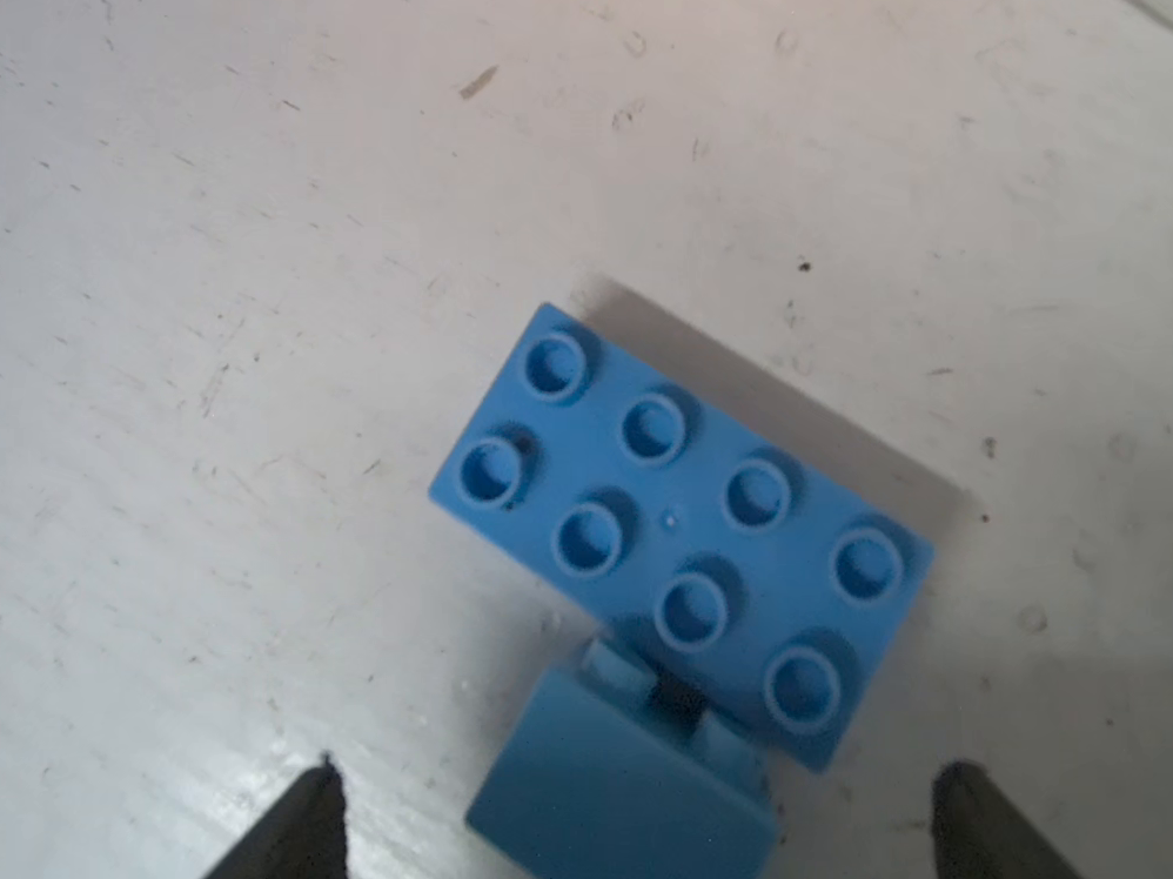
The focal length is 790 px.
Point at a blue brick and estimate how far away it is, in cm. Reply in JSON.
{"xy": [711, 547], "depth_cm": 10.8}
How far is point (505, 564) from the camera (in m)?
0.128
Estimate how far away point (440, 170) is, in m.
0.143
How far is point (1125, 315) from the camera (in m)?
0.127
